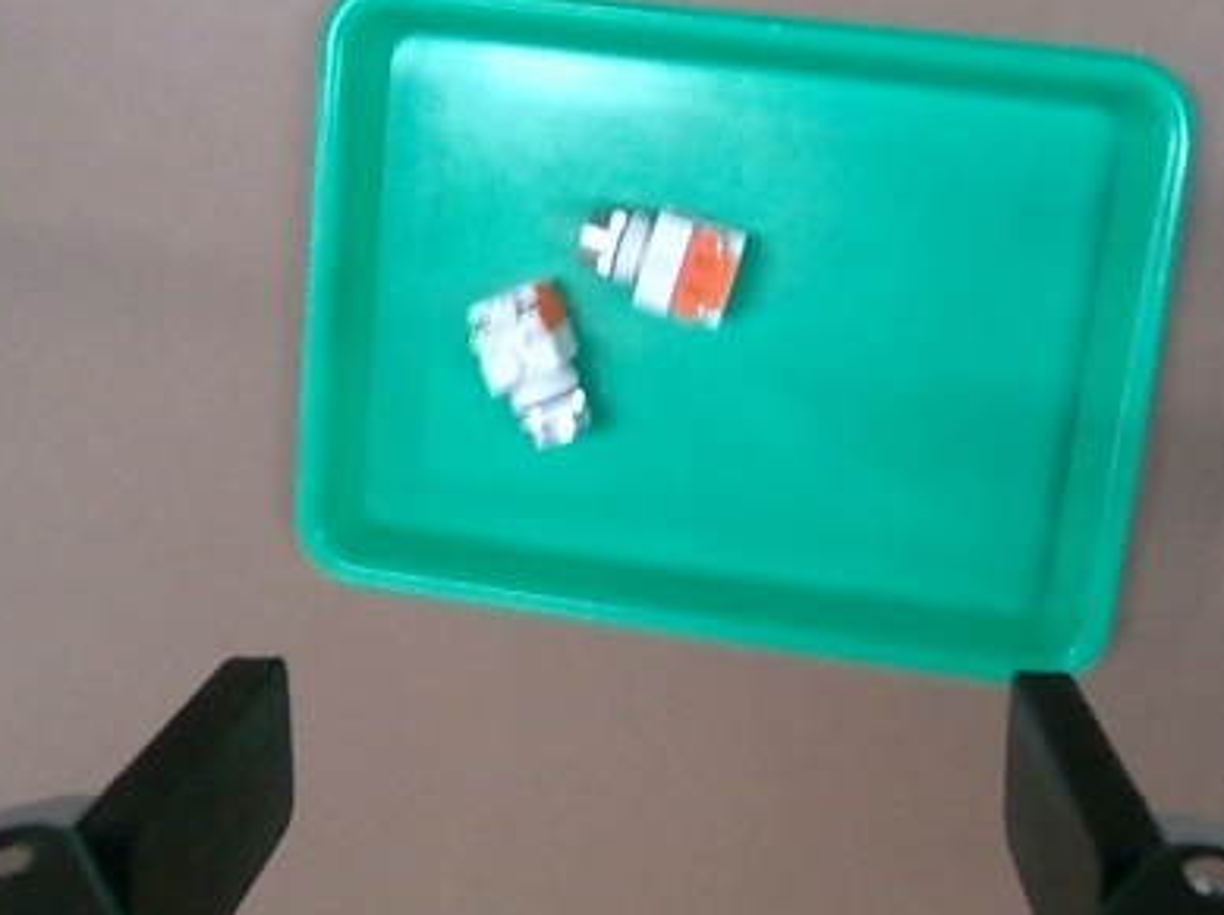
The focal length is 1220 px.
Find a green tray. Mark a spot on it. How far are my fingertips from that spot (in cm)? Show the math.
Where the fingertips would meet: pixel (650, 741), depth ≈ 16.4 cm
Green tray: pixel (882, 470), depth ≈ 50.8 cm
Forward = object depth - fingertip depth = 50.8 - 16.4 = 34.4 cm
Right of the fingertips ≈ 7.5 cm
Down from the fingertips ≈ 1.6 cm
Distance = √(forward² + right² + down²) = √(34.4² + 7.5² + 1.6²) = 35.2 cm
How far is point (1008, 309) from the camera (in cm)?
49.3
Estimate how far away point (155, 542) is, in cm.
54.0
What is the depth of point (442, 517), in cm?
52.9
